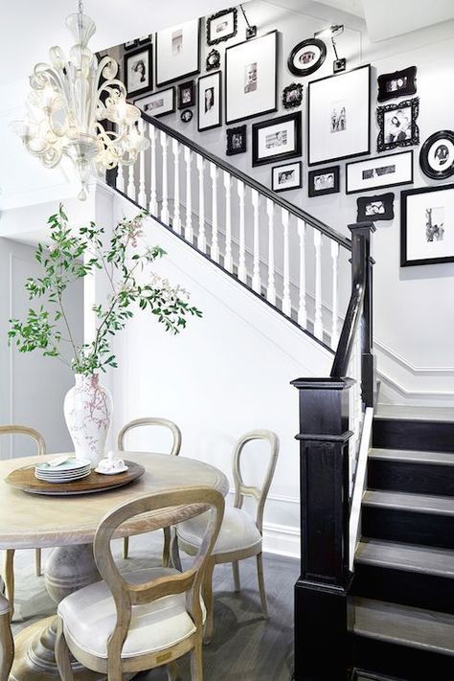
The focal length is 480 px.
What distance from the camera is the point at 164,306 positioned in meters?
3.86

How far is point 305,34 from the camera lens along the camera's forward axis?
4.27 m

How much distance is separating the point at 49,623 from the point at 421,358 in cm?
303

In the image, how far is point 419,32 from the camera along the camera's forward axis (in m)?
3.78

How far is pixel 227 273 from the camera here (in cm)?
353

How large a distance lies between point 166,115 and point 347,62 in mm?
1982

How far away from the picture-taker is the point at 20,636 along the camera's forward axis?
221 cm

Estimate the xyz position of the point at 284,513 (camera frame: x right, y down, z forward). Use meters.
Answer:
(0.41, 1.22, 3.34)

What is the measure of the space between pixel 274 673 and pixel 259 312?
6.97ft

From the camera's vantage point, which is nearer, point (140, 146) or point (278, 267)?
point (140, 146)

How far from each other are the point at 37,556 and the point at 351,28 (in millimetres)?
4694

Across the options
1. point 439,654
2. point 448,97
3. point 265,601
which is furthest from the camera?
point 448,97

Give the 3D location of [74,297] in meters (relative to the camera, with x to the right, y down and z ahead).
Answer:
(-1.77, -0.50, 5.52)

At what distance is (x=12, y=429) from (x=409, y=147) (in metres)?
3.56

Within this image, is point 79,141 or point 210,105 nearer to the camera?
point 79,141

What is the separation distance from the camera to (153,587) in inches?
56.7

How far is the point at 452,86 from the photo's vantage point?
3.65 metres

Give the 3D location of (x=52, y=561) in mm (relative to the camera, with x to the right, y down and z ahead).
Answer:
(-775, 981, 2113)

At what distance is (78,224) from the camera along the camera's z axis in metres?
4.04

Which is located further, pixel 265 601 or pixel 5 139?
pixel 5 139

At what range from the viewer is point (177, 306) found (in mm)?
2297

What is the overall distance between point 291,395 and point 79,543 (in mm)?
2037

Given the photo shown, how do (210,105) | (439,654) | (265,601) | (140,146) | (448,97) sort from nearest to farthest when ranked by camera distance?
(439,654) < (265,601) < (140,146) < (448,97) < (210,105)
